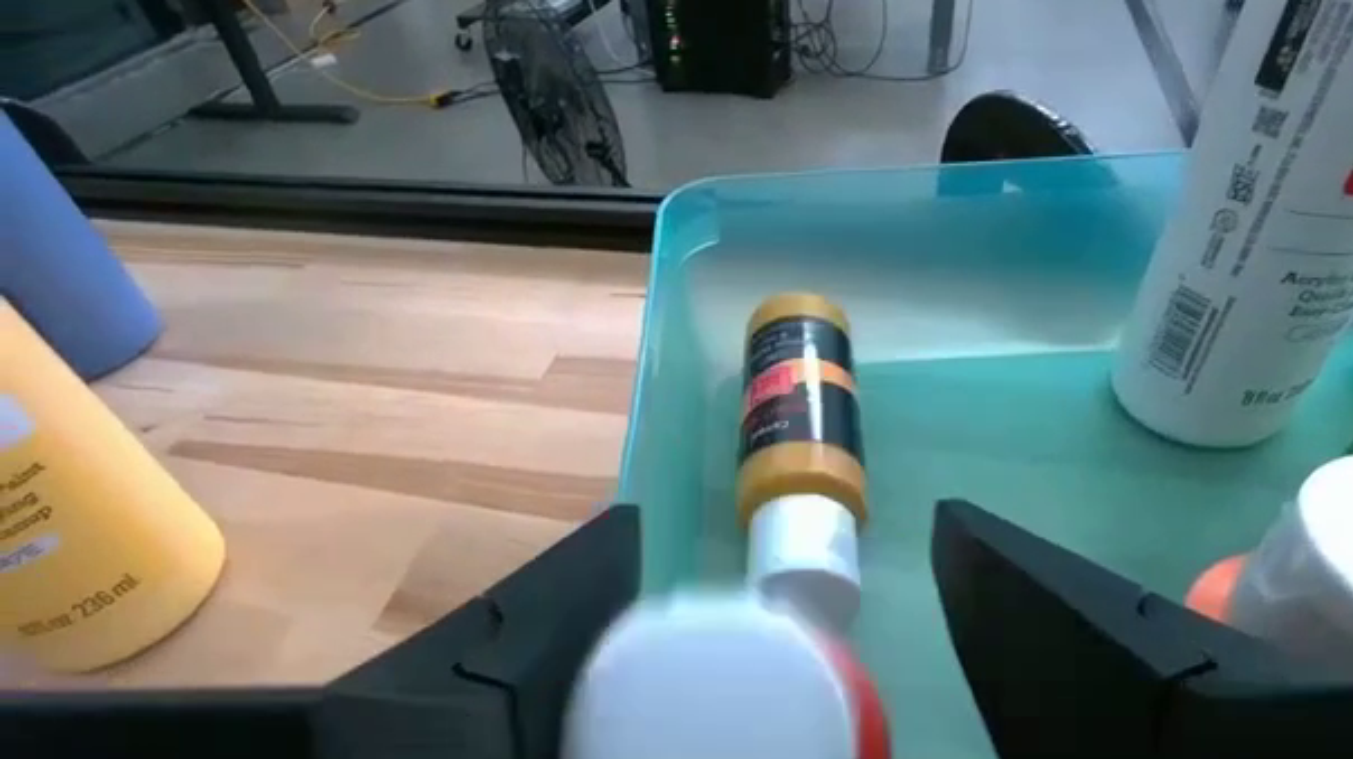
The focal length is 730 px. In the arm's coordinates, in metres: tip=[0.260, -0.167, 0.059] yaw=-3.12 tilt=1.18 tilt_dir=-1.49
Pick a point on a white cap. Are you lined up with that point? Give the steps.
White cap: pixel (715, 715)
Where the gripper would land if lowered straight down: (827, 742)
Offset right in the image ≈ -0.008 m
Offset up in the image ≈ -0.041 m, after correcting for the viewing angle (in raw pixels, the point is above the landing spot)
Image right, in the arm's axes = (cos(yaw), sin(yaw)) = (cos(-3.12), sin(-3.12)) = (-1.000, -0.022)
Image up, in the arm's axes = (-sin(yaw), cos(yaw)) = (0.022, -1.000)
Move = offset right × image right + offset up × image up = -0.008 × (-1.000, -0.022) + (-0.041) × (0.022, -1.000) = (0.007, 0.041) m
New position = tip + move = (0.260, -0.167) + (0.007, 0.041) = (0.267, -0.126) m
Distance to move = √(0.007² + 0.041²) = 0.042 m
Lined up (within 0.02 m)? 0.042 ≥ 0.02, so no
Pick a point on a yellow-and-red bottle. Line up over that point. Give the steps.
Yellow-and-red bottle: pixel (800, 426)
Where the gripper would land if lowered straight down: (827, 742)
Offset right in the image ≈ 0.000 m
Offset up in the image ≈ 0.065 m
Image right, in the arm's axes = (cos(yaw), sin(yaw)) = (cos(-3.12), sin(-3.12)) = (-1.000, -0.022)
Image up, in the arm's axes = (-sin(yaw), cos(yaw)) = (0.022, -1.000)
Move = offset right × image right + offset up × image up = 0.000 × (-1.000, -0.022) + 0.065 × (0.022, -1.000) = (0.001, -0.065) m
New position = tip + move = (0.260, -0.167) + (0.001, -0.065) = (0.261, -0.232) m
Distance to move = √(0.001² + (-0.065)²) = 0.065 m
Lined up before moving (within 0.02 m)? 0.065 ≥ 0.02, so no
